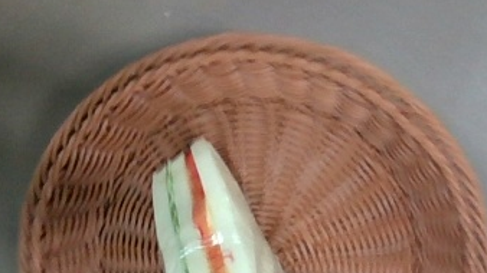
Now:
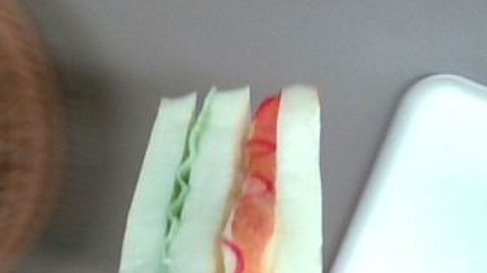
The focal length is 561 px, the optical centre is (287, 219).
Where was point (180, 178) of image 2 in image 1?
moved
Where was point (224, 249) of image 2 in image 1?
moved
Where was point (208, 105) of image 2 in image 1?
moved
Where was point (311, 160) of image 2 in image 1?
moved
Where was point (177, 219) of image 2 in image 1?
moved
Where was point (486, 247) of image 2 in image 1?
out of view
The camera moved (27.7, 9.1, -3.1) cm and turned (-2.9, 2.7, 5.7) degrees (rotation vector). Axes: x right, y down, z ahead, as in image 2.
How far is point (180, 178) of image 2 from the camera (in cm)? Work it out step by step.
In image 1: it moved, so can't triangulate
Estimated depth ≈ 13.5 cm
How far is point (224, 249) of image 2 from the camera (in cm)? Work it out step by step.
In image 1: it moved, so can't triangulate
Estimated depth ≈ 12.0 cm
